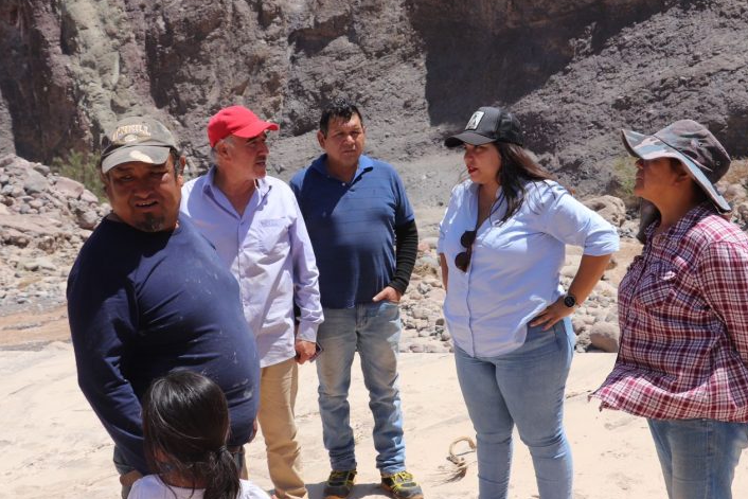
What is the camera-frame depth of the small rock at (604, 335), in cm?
672.7
